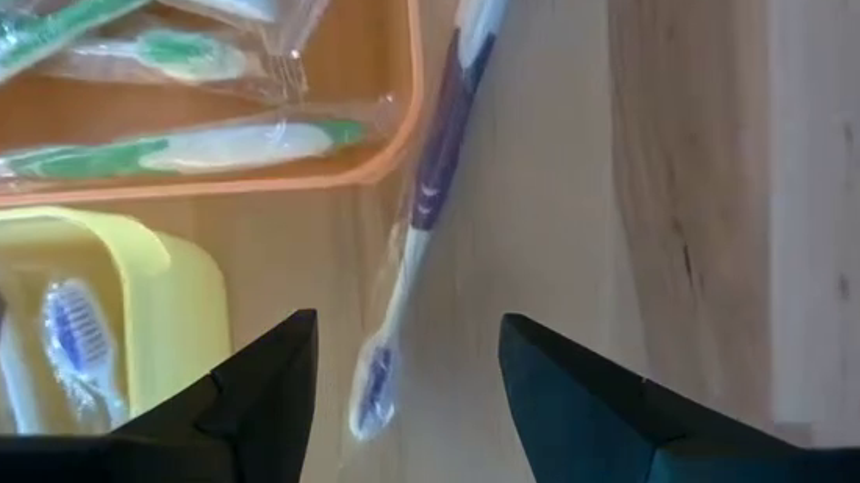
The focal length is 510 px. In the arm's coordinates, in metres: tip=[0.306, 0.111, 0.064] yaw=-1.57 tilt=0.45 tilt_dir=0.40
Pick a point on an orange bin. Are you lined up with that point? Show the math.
Orange bin: at (330, 171)
Spot straight below the gripper: (428, 327)
Error right in the image ≈ -0.030 m
Error up in the image ≈ 0.050 m
Image right, in the arm's axes = (cos(yaw), sin(yaw)) = (cos(-1.57), sin(-1.57)) = (0.001, -1.000)
Image up, in the arm's axes = (-sin(yaw), cos(yaw)) = (1.000, 0.001)
Move = error right * image right + error up * image up = -0.030 * (0.001, -1.000) + 0.050 * (1.000, 0.001) = (0.050, 0.030) m
Target = tip + move = (0.306, 0.111) + (0.050, 0.030) = (0.356, 0.141) m
Distance to move = sqrt(0.050^2 + 0.030^2) = 0.058 m
Lined up (within 0.02 m)? 0.058 >= 0.02, so no
